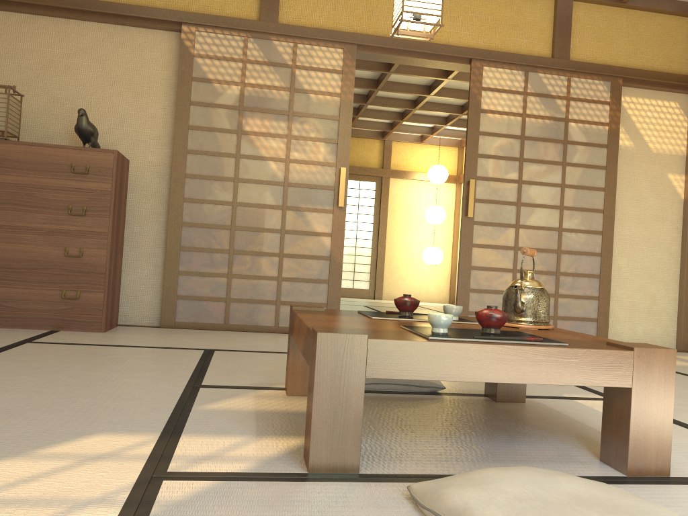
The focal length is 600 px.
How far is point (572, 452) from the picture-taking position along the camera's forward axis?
5.94ft

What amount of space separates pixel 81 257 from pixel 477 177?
2.98 meters

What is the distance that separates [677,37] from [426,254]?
5630mm

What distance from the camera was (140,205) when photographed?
4461 mm

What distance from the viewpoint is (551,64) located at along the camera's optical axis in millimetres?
4912

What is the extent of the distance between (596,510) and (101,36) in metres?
4.53

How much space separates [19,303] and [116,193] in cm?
91

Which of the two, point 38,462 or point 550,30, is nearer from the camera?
point 38,462

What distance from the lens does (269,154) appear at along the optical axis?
4515 millimetres

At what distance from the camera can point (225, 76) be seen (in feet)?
14.7

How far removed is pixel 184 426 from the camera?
1.82 metres

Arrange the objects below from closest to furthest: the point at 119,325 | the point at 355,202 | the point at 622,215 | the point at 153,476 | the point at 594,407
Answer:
1. the point at 153,476
2. the point at 594,407
3. the point at 119,325
4. the point at 622,215
5. the point at 355,202

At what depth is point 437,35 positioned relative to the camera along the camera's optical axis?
4833 mm

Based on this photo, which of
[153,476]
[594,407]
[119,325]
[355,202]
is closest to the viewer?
[153,476]

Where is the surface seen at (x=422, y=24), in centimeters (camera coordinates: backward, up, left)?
(-331, 130, -44)

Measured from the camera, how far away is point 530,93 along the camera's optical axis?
4844mm

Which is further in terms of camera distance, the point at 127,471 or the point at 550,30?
the point at 550,30

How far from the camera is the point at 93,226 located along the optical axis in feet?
12.6

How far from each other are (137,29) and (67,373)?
2982mm

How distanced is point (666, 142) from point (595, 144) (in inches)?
29.0

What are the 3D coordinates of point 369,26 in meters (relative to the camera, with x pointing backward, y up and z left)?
(-4.75, 1.84, -0.21)

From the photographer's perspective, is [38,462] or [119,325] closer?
[38,462]

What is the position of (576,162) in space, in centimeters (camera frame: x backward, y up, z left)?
(-491, 79, -192)
